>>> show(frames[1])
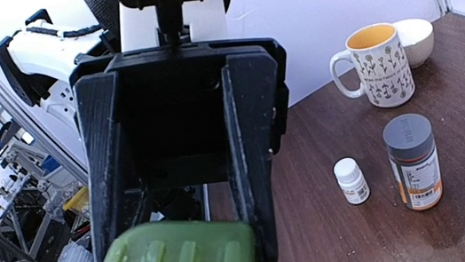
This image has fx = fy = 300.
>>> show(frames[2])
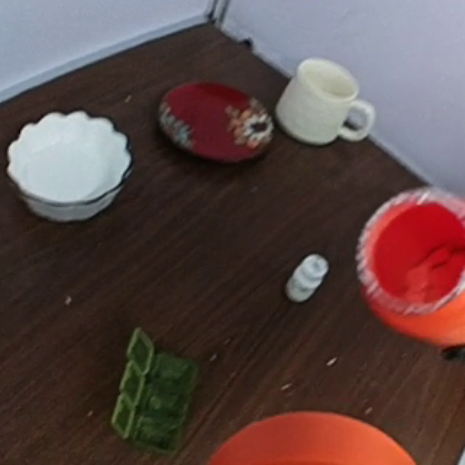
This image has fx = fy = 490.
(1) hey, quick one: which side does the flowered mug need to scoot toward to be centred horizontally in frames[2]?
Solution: left
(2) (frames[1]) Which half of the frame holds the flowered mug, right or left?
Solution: right
